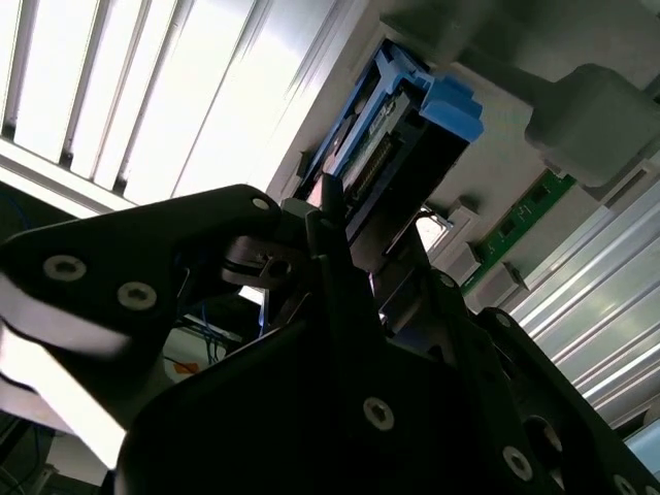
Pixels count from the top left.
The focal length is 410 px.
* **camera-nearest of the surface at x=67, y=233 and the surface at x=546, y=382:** surface at x=67, y=233
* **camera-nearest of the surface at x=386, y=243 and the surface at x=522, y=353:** surface at x=522, y=353
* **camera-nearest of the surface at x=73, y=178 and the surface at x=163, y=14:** surface at x=163, y=14
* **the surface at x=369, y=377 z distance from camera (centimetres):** 7
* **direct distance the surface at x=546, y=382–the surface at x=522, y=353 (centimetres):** 1
